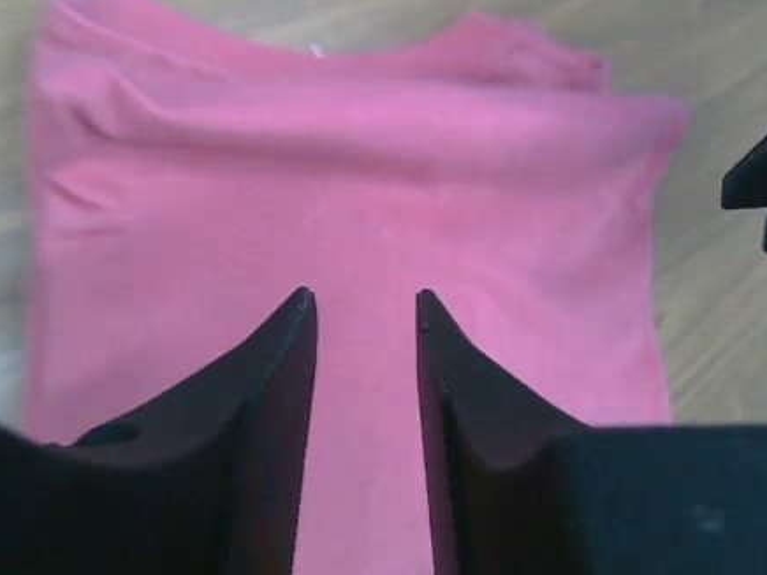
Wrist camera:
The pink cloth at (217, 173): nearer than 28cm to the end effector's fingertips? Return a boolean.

true

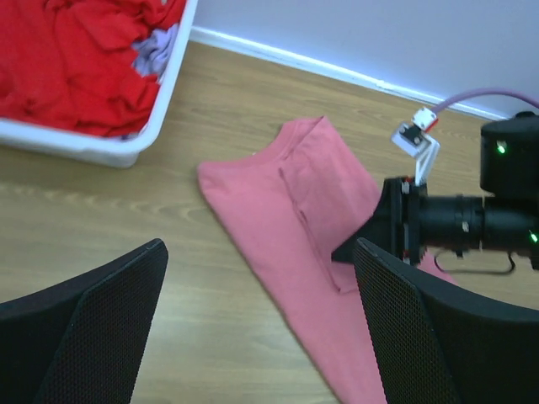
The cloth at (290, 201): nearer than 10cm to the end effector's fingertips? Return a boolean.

false

